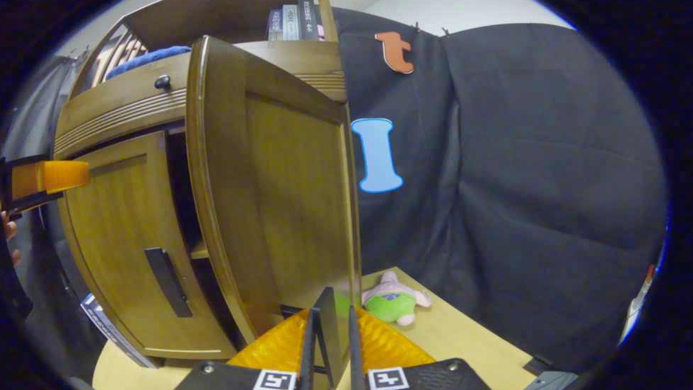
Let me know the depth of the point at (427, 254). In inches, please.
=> It's about 38.2 inches away.
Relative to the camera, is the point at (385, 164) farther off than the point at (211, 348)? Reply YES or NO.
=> YES
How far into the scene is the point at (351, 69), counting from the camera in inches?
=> Depth: 29.1 inches.
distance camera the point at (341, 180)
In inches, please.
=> About 13.4 inches.
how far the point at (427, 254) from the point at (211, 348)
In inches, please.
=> approx 36.9 inches
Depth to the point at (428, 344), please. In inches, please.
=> About 16.3 inches.
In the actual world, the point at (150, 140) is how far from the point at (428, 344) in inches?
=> About 28.2 inches, straight-line.
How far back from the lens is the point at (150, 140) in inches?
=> I'd say 8.6 inches.
